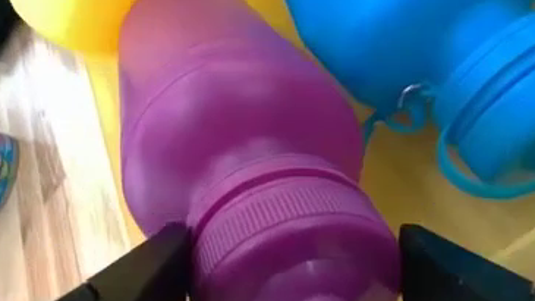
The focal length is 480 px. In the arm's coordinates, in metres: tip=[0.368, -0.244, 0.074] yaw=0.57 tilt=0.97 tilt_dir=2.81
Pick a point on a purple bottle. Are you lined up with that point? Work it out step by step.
Purple bottle: at (255, 215)
Where the gripper would land if it went straight down: (293, 245)
Error right in the image: about 0.007 m (as if seen from straight overhead; perspective puts the point's pixel left of the landing spot)
Error up in the image: about 0.002 m
Image right, in the arm's axes = (cos(yaw), sin(yaw)) = (cos(0.57), sin(0.57)) = (0.842, 0.540)
Image up, in the arm's axes = (-sin(yaw), cos(yaw)) = (-0.540, 0.842)
Move = error right * image right + error up * image up = 0.007 * (0.842, 0.540) + 0.002 * (-0.540, 0.842) = (0.005, 0.005) m
New position = tip + move = (0.368, -0.244) + (0.005, 0.005) = (0.373, -0.239) m
Distance to move = sqrt(0.005^2 + 0.005^2) = 0.007 m
Lined up (within 0.02 m)? 0.007 < 0.02, so yes
